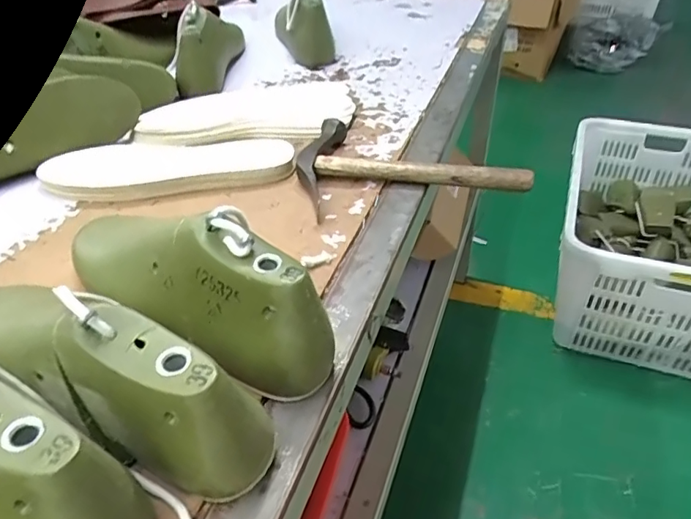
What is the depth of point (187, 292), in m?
0.333
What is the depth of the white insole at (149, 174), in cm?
55.9
